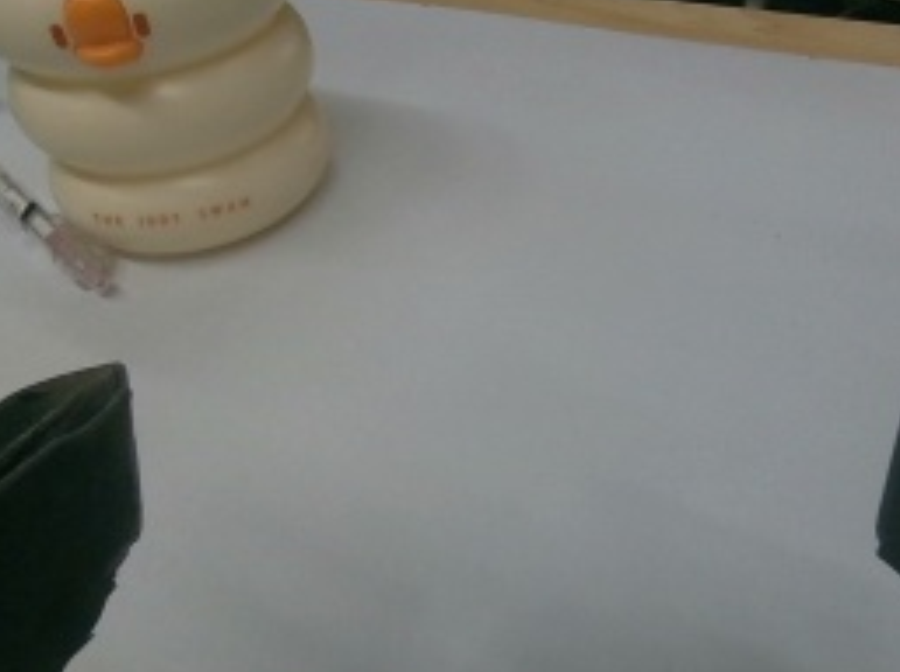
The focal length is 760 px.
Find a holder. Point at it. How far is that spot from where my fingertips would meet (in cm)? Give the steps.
Where the fingertips would meet: at (489, 411), depth ≈ 11.2 cm
Holder: at (145, 82), depth ≈ 22.5 cm
Ahead = object depth - fingertip depth = 22.5 - 11.2 = 11.3 cm
Right of the fingertips ≈ -9.3 cm
Down from the fingertips ≈ -8.9 cm
Distance = sqrt(ahead^2 + right^2 + down^2) = sqrt(11.3^2 + (-9.3)^2 + (-8.9)^2) = 17.1 cm
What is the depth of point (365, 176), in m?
0.299
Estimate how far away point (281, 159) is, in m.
0.260
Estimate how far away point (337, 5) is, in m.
0.429
